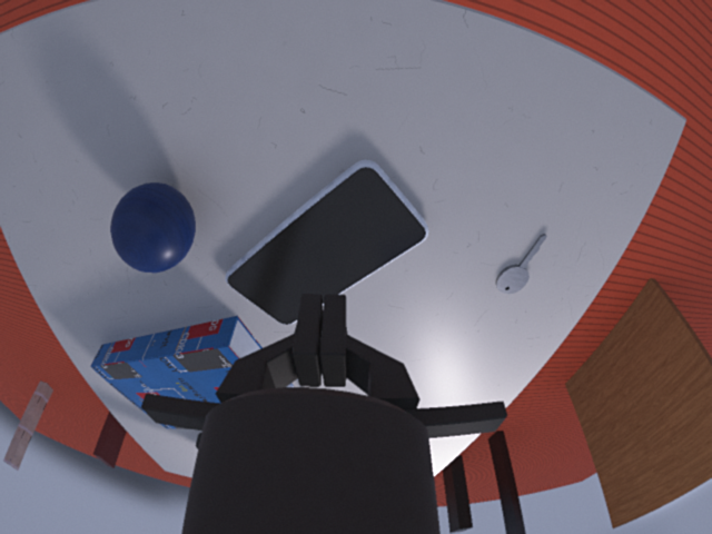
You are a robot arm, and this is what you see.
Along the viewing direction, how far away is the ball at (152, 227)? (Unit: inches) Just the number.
6.4
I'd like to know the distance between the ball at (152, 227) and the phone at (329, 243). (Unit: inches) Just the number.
4.3
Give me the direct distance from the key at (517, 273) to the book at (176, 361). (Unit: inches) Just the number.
11.7
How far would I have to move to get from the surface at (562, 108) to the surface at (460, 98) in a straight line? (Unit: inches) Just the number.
2.7
